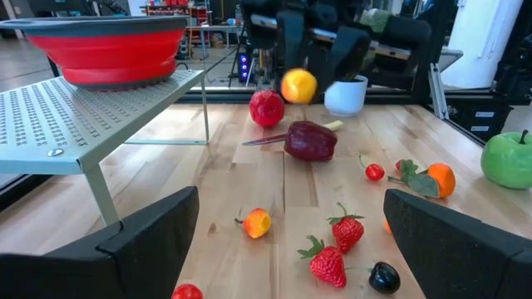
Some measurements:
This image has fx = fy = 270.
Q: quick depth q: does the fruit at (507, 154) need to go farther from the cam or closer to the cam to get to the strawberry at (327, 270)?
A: closer
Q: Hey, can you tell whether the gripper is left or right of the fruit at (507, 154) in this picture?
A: left
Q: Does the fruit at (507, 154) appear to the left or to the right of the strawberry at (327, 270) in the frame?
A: right
